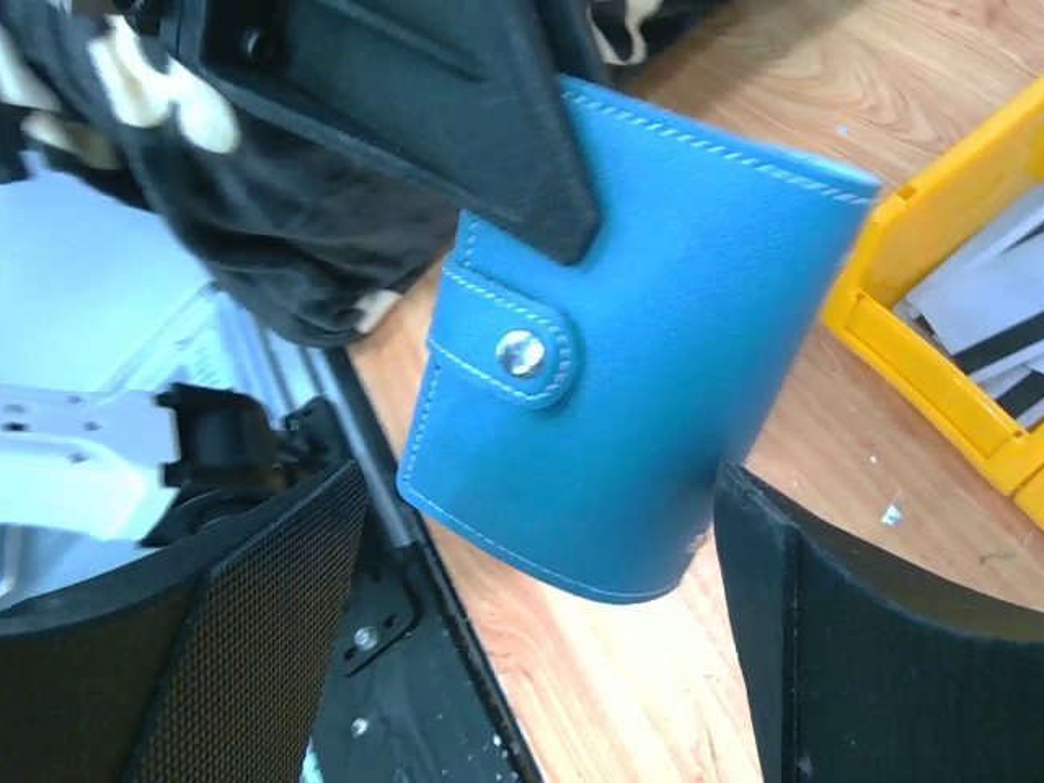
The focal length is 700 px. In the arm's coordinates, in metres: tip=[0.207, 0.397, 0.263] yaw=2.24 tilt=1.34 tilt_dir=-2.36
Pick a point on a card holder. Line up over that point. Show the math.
Card holder: at (614, 359)
Going straight down, the gripper lands at: (541, 481)
Error right in the image ≈ 0.024 m
Error up in the image ≈ 0.017 m
Image right, in the arm's axes = (cos(yaw), sin(yaw)) = (cos(2.24), sin(2.24)) = (-0.620, 0.784)
Image up, in the arm's axes = (-sin(yaw), cos(yaw)) = (-0.784, -0.620)
Move = error right · image right + error up · image up = 0.024 · (-0.620, 0.784) + 0.017 · (-0.784, -0.620) = (-0.028, 0.008) m
New position = tip + move = (0.207, 0.397) + (-0.028, 0.008) = (0.179, 0.405) m
Length of the move = √((-0.028)² + 0.008²) = 0.029 m
Lined up to begin with (within 0.02 m)? 0.029 ≥ 0.02, so no
